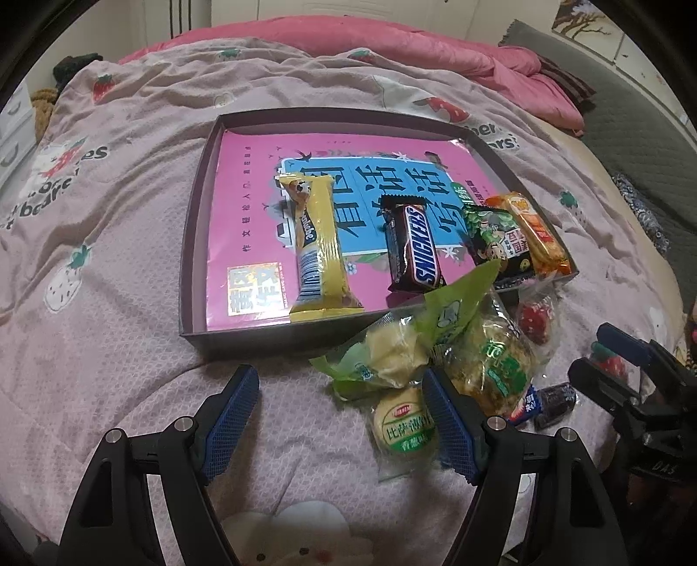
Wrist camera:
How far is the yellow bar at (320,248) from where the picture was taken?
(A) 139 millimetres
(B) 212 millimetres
A
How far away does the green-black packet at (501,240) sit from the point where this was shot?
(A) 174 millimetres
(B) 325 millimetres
A
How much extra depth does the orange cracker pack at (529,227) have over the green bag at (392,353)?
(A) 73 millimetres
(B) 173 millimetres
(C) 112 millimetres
A
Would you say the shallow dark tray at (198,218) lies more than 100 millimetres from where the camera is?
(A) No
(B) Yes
B
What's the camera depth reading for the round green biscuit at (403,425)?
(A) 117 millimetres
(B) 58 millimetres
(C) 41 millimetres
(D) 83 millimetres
A
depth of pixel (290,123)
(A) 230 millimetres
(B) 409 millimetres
A
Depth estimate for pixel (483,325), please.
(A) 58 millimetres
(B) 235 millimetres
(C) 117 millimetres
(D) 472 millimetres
C
